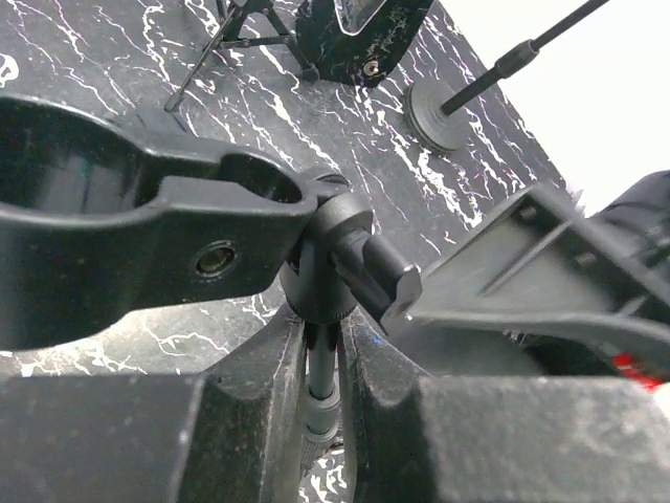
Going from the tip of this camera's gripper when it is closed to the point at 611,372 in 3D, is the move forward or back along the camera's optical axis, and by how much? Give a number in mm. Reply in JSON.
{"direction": "forward", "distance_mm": 46}

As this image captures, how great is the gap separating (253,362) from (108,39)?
38.9cm

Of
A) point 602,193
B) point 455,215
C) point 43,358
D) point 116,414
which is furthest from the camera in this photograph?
point 602,193

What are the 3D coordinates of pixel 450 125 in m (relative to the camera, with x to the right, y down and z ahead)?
(0.164, -0.173, 0.545)

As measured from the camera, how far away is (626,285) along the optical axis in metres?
0.16

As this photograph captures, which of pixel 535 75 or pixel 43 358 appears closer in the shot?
pixel 43 358

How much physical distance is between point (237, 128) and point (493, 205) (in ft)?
1.22

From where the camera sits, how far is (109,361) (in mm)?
301

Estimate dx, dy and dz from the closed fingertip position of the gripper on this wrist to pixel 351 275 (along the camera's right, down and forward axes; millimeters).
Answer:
(7, -14, -63)

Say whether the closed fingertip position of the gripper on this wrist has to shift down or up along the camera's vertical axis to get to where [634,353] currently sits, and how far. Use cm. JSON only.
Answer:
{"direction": "down", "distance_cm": 2.0}

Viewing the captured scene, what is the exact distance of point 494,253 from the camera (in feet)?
0.57

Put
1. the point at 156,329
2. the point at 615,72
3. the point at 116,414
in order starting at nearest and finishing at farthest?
1. the point at 116,414
2. the point at 156,329
3. the point at 615,72

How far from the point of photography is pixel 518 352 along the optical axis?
0.755 ft

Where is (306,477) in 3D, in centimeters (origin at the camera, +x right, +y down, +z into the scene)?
(-1.8, 19.1, 35.0)

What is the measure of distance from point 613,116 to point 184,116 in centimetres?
62.3

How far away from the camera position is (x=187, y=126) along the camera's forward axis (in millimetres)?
375

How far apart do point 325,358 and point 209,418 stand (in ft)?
0.28

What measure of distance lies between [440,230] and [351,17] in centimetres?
25.9

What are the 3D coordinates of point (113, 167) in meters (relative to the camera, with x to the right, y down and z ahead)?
(-0.037, -0.015, 0.070)

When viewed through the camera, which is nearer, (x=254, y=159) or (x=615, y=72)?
(x=254, y=159)

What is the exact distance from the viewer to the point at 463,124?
22.21 inches

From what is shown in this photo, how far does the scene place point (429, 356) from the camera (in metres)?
0.23

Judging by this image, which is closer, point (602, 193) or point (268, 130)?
point (268, 130)

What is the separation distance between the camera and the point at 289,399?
8.0cm

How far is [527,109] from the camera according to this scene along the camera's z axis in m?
0.67

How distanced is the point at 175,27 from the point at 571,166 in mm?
645

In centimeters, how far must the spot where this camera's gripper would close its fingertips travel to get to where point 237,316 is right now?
22.4
